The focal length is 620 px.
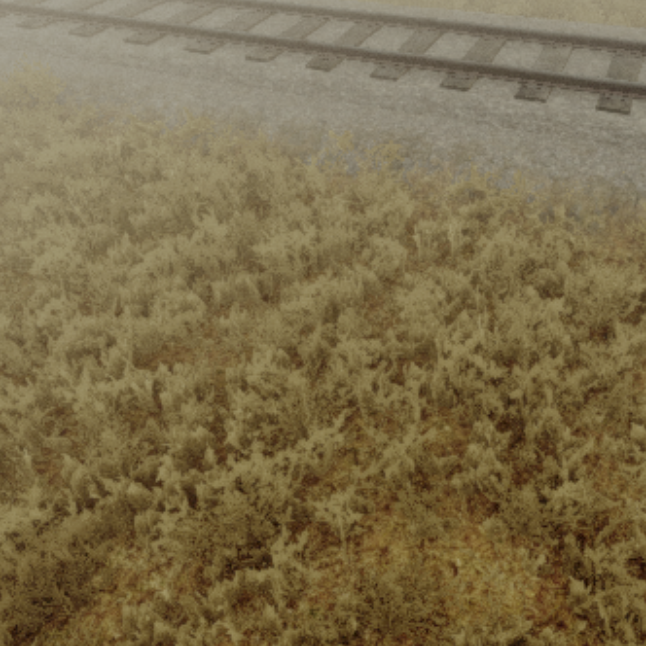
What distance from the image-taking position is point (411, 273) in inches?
262

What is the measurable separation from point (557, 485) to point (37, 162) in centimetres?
715

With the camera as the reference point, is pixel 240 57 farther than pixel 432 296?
Yes

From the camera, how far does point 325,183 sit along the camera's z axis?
24.9 ft

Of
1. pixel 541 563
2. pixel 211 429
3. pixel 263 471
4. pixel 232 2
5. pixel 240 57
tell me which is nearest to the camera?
pixel 541 563

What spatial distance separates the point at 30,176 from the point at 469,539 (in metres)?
6.38

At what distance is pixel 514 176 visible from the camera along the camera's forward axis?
6835 millimetres

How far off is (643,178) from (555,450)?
11.8 ft

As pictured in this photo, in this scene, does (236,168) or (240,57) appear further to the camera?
(240,57)

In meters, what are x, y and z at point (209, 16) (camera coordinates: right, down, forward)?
(-2.07, -5.67, 11.23)

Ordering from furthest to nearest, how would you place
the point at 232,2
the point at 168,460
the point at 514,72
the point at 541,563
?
the point at 232,2, the point at 514,72, the point at 168,460, the point at 541,563

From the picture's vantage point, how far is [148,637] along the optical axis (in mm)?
4422

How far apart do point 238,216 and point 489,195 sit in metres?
2.89

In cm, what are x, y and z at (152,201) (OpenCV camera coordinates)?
(-202, -152, 778)

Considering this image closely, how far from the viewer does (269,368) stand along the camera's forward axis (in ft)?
19.2

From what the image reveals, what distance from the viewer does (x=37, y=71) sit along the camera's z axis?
9555 mm

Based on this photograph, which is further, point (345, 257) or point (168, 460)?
point (345, 257)

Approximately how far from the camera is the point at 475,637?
3980 mm

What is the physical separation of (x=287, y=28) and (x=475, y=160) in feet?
17.0

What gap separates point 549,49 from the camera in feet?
28.8

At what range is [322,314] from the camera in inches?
242

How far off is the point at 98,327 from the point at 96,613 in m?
2.58

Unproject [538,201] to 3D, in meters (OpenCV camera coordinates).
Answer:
(2.49, -1.41, 6.81)
